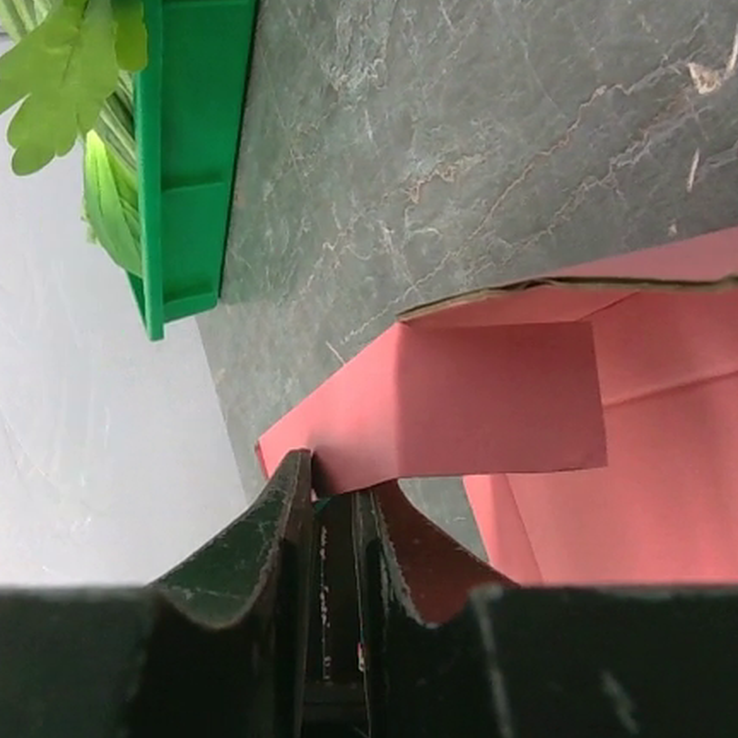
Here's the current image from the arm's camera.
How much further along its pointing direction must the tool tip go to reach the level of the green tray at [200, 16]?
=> 23.7 centimetres.
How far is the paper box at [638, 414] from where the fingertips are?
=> 7.8 centimetres.
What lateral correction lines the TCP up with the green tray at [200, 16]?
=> Left by 5.7 centimetres.
